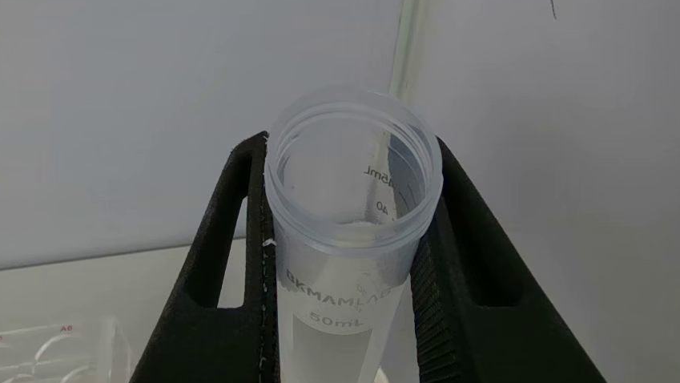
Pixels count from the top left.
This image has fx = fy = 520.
(1) Find the depth of the empty test tube seen at column 348, row 243.
Solution: About 5.0 in
(2) In this picture, how far from the camera is the surface at column 217, row 66?
Solution: About 11.7 in
(3) Is the surface at column 66, row 54 or the surface at column 569, row 178 the nearer one?
Solution: The surface at column 569, row 178
(4) In this picture, how far from the camera is the surface at column 506, row 23?
Solution: About 8.7 in
(5) The surface at column 168, row 138: more than 19 in from the lens or not?
Solution: No
(6) What's the camera depth reading for the surface at column 45, row 149?
Solution: About 12.1 in
(7) What's the distance to the surface at column 154, row 308 from the camera position?
Solution: About 14.3 in
(8) how far apart the surface at column 168, row 138 and the empty test tube seen at column 348, row 243
Solution: About 9.2 in
